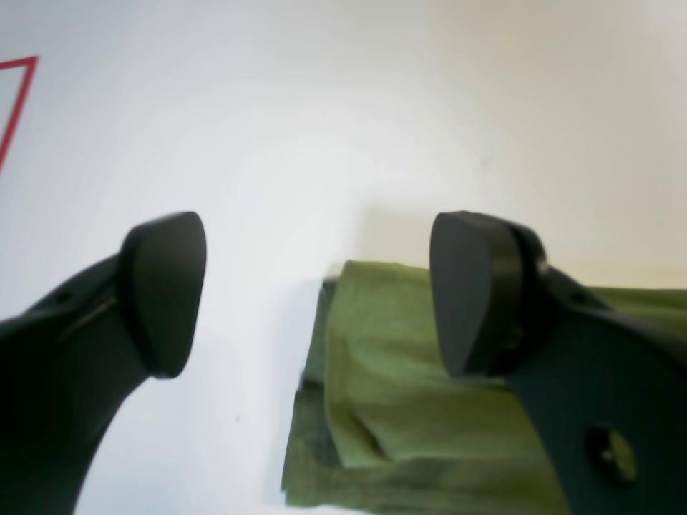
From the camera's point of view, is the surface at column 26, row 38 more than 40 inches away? No
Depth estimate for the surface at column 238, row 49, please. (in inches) Approximately 13.4 inches.
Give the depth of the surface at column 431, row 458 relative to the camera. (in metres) Around 0.213 metres.
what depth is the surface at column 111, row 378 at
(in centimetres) The depth is 7.2 centimetres.
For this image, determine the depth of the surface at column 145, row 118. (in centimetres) 32.6 centimetres from the camera.
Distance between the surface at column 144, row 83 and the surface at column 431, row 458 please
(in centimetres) The distance is about 37.3 centimetres.
